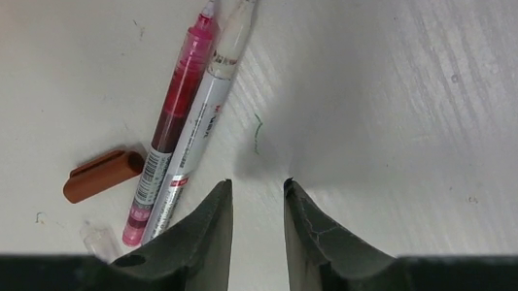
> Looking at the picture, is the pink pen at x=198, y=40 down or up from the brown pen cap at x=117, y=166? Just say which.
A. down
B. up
B. up
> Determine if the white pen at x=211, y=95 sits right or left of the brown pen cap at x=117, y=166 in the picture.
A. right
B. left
A. right
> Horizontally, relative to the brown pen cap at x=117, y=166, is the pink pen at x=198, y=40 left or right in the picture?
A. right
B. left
A. right
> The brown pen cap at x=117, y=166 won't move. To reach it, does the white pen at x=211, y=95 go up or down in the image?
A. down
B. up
A. down
